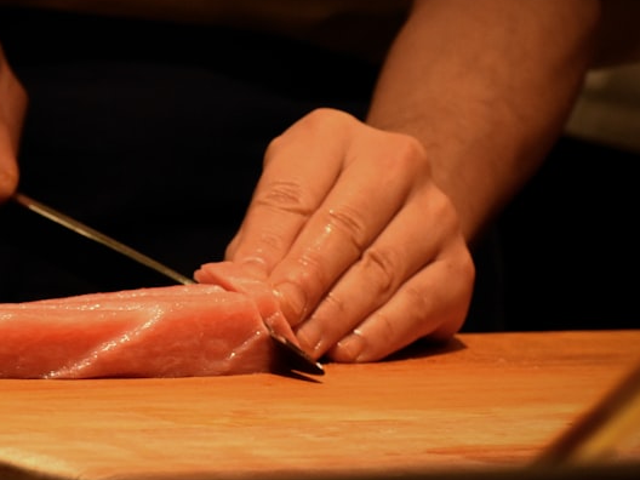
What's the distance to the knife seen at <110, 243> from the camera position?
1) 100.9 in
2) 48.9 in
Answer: 2
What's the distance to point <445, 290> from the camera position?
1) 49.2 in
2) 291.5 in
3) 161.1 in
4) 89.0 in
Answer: 1
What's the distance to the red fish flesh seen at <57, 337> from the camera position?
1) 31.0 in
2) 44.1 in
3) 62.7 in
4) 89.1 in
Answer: 2
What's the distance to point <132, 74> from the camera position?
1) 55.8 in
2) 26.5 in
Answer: 1
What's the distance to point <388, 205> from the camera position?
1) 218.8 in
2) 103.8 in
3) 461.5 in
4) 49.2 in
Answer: 4
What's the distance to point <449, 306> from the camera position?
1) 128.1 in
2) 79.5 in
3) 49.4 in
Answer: 3
